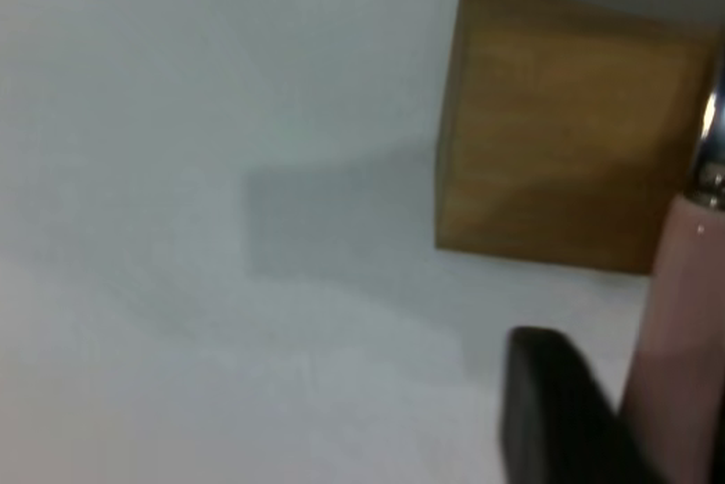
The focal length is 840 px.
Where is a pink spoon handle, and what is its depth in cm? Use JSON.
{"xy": [679, 346], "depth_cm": 10.7}
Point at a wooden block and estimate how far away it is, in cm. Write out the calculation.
Pixel: (575, 125)
Edge pixels: (553, 262), (590, 9)
Size in the image = √((590 − 553)² + (262 − 9)²) = 256 px
Real size ≈ 3.4 cm
Depth = focal length × real size ÷ size in the image = 840 × 3.4 ÷ 256 = 11.2 cm
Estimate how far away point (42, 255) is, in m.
0.16
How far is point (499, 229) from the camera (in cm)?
11.5
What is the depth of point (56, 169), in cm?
15.1
